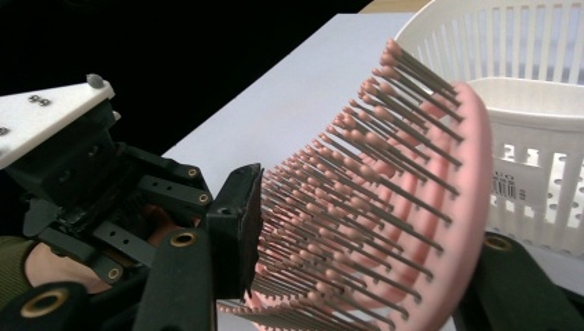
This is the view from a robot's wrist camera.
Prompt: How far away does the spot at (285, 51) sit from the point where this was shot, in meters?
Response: 1.073

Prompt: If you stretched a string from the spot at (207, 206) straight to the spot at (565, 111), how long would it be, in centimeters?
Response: 23.3

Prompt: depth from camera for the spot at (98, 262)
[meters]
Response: 0.151

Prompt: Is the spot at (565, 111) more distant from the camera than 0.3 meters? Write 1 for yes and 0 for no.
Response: 0

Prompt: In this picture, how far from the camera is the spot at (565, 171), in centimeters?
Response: 11.3

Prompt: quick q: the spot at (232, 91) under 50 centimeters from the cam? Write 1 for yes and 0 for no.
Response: 0

